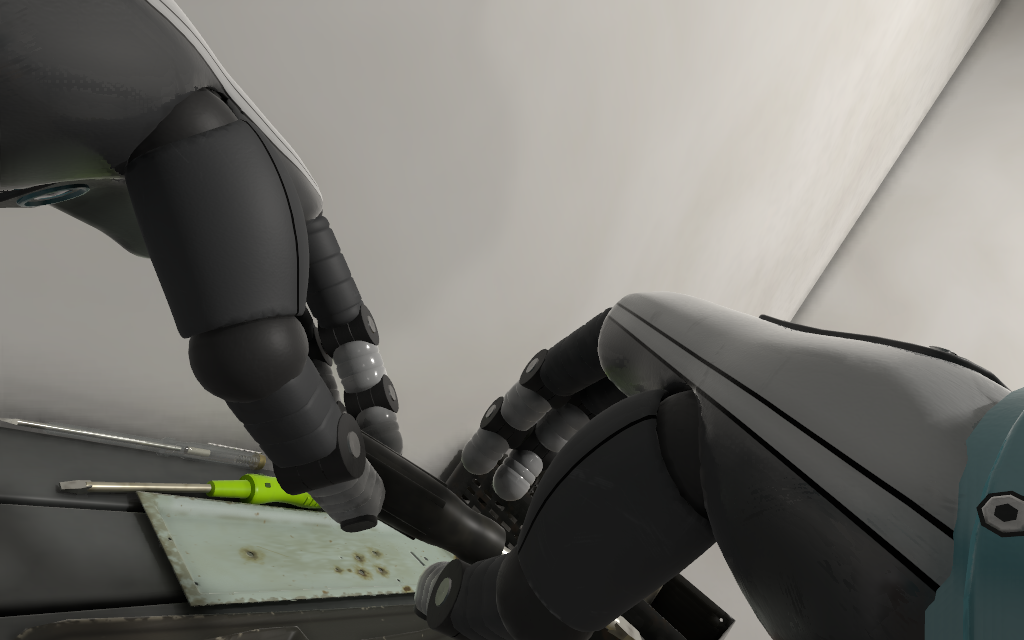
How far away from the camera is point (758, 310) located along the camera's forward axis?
1.11 metres

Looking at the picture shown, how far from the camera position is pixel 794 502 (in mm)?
57

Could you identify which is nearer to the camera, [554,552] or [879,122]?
[554,552]

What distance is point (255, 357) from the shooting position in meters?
0.10

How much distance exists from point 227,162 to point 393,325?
0.30 meters

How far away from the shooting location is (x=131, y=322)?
25.9 centimetres

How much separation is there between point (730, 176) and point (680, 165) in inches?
6.20

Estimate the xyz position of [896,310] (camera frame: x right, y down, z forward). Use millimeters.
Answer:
(1025, -25, 1285)

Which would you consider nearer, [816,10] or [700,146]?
[700,146]

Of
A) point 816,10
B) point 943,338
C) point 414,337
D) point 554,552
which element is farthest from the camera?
point 943,338

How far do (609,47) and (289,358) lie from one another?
1.375 ft

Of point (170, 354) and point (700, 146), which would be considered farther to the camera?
point (700, 146)

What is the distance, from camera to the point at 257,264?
0.313 feet

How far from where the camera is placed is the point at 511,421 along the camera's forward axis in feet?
0.57

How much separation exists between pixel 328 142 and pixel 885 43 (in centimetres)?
110.4

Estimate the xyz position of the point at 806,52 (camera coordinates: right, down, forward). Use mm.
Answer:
(421, -383, 690)

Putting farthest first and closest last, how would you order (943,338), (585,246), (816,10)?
(943,338) > (816,10) > (585,246)

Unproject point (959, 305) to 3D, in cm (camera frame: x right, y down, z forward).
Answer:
(113.7, -3.7, 122.5)

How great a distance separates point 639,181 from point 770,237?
1.774ft

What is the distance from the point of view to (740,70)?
58.5 cm

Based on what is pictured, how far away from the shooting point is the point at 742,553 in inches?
2.56

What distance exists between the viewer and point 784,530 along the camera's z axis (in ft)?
0.19

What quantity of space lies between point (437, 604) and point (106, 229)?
0.12 metres
